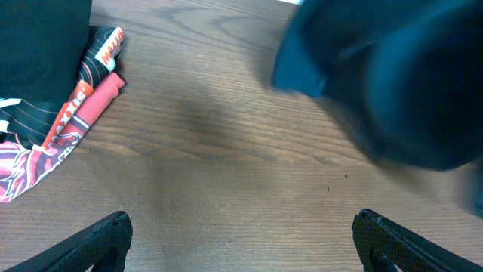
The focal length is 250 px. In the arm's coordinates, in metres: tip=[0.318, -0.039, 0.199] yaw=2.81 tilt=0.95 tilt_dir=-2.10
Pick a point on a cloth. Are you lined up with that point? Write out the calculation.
Cloth: pixel (27, 165)
Where the gripper would land, going straight down: (192, 246)
Error right in the image ≈ -0.176 m
Error up in the image ≈ 0.072 m
Image right, in the arm's axes = (cos(yaw), sin(yaw)) = (cos(2.81), sin(2.81)) = (-0.946, 0.326)
Image up, in the arm's axes = (-sin(yaw), cos(yaw)) = (-0.326, -0.946)
Move = error right · image right + error up · image up = -0.176 · (-0.946, 0.326) + 0.072 · (-0.326, -0.946) = (0.143, -0.125) m
Target = tip + move = (0.318, -0.039) + (0.143, -0.125) = (0.461, -0.164) m
Distance to move = √(0.143² + (-0.125)²) = 0.190 m
Lined up (within 0.02 m)? 0.190 ≥ 0.02, so no
